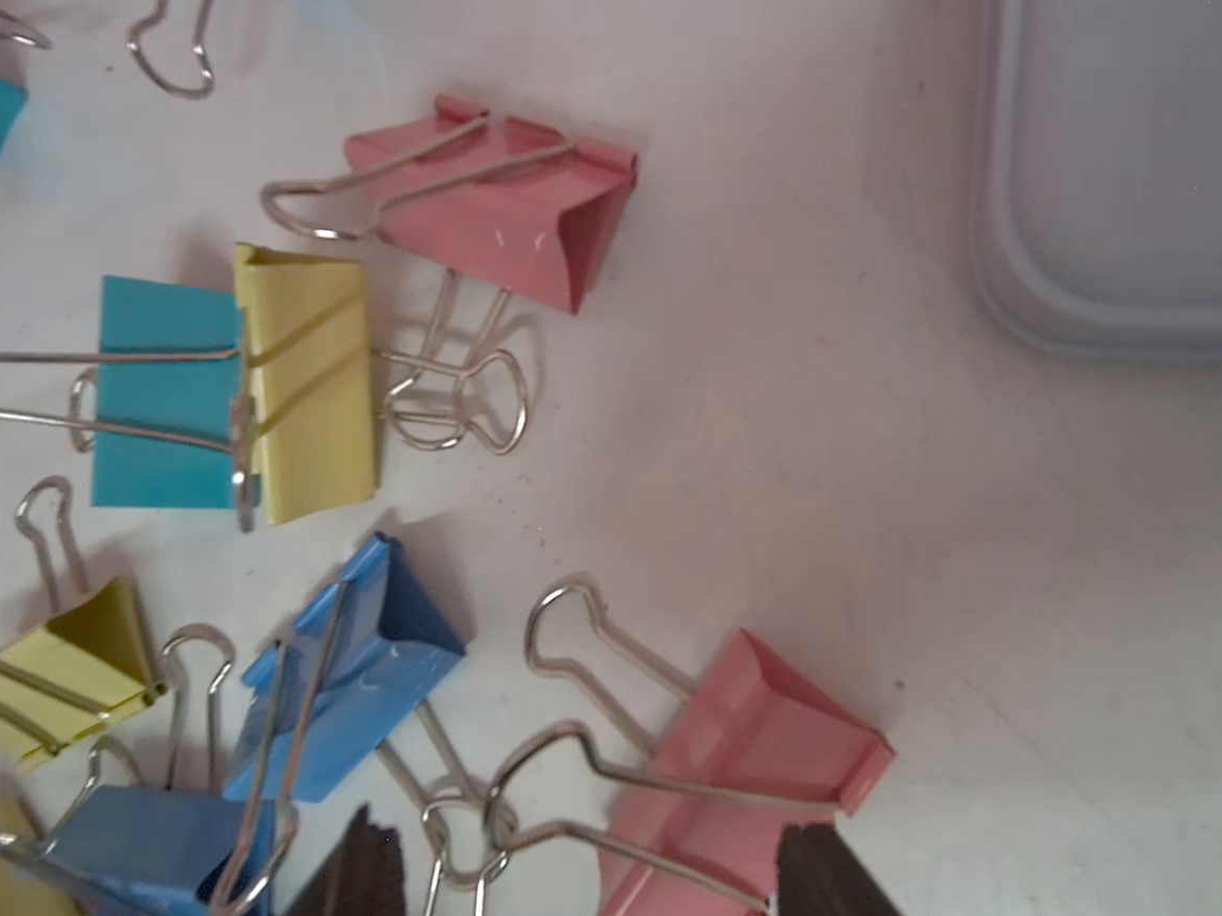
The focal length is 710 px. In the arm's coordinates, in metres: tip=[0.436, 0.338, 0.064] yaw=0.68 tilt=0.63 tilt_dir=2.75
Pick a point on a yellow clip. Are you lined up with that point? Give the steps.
Yellow clip: at (297, 291)
Spot straight below the gripper: (685, 763)
Gap right in the picture ≈ -0.078 m
Gap up in the picture ≈ 0.088 m
Picture right, in the arm's axes = (cos(yaw), sin(yaw)) = (cos(0.68), sin(0.68)) = (0.778, 0.629)
Picture up, in the arm's axes = (-sin(yaw), cos(yaw)) = (-0.629, 0.778)
Move = gap right * picture right + gap up * picture up = -0.078 * (0.778, 0.629) + 0.088 * (-0.629, 0.778) = (-0.116, 0.019) m
Target = tip + move = (0.436, 0.338) + (-0.116, 0.019) = (0.320, 0.357) m
Length of the move = sqrt((-0.116)^2 + 0.019^2) = 0.118 m
Lined up (within 0.02 m)? 0.118 >= 0.02, so no
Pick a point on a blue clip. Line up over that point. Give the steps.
Blue clip: at (396, 656)
Spot straight below the gripper: (685, 763)
Gap right in the picture ≈ -0.058 m
Gap up in the picture ≈ 0.017 m
Picture right, in the arm's axes = (cos(yaw), sin(yaw)) = (cos(0.68), sin(0.68)) = (0.778, 0.629)
Picture up, in the arm's axes = (-sin(yaw), cos(yaw)) = (-0.629, 0.778)
Move = gap right * picture right + gap up * picture up = -0.058 * (0.778, 0.629) + 0.017 * (-0.629, 0.778) = (-0.056, -0.023) m
Target = tip + move = (0.436, 0.338) + (-0.056, -0.023) = (0.380, 0.315) m
Length of the move = sqrt((-0.056)^2 + (-0.023)^2) = 0.061 m
Lined up already (within 0.02 m)? 0.061 >= 0.02, so no
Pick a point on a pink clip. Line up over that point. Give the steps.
Pink clip: at (522, 225)
Spot straight below the gripper: (685, 763)
Gap right in the picture ≈ -0.027 m
Gap up in the picture ≈ 0.097 m
Picture right, in the arm's axes = (cos(yaw), sin(yaw)) = (cos(0.68), sin(0.68)) = (0.778, 0.629)
Picture up, in the arm's axes = (-sin(yaw), cos(yaw)) = (-0.629, 0.778)
Move = gap right * picture right + gap up * picture up = -0.027 * (0.778, 0.629) + 0.097 * (-0.629, 0.778) = (-0.082, 0.058) m
Target = tip + move = (0.436, 0.338) + (-0.082, 0.058) = (0.354, 0.396) m
Length of the move = sqrt((-0.082)^2 + 0.058^2) = 0.100 m
Lined up already (within 0.02 m)? 0.100 >= 0.02, so no
